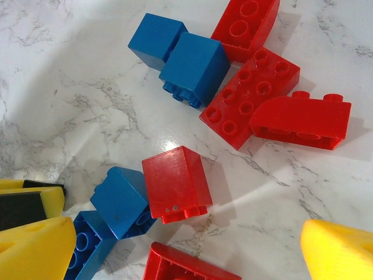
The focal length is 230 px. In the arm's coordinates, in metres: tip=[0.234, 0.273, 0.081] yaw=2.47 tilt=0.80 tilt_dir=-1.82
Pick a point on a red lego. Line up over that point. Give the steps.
Red lego: pixel (176, 182)
Where the gripper would land: (227, 222)
Offset right in the picture ≈ -0.023 m
Offset up in the picture ≈ 0.024 m
Picture right, in the arm's axes = (cos(yaw), sin(yaw)) = (cos(2.47), sin(2.47)) = (-0.783, 0.622)
Picture up, in the arm's axes = (-sin(yaw), cos(yaw)) = (-0.622, -0.783)
Move = offset right · picture right + offset up · picture up = -0.023 · (-0.783, 0.622) + 0.024 · (-0.622, -0.783) = (0.003, -0.033) m
New position = tip + move = (0.234, 0.273) + (0.003, -0.033) = (0.237, 0.240) m
Distance to move = √(0.003² + (-0.033)²) = 0.033 m
Lined up before moving (within 0.02 m)? 0.033 ≥ 0.02, so no
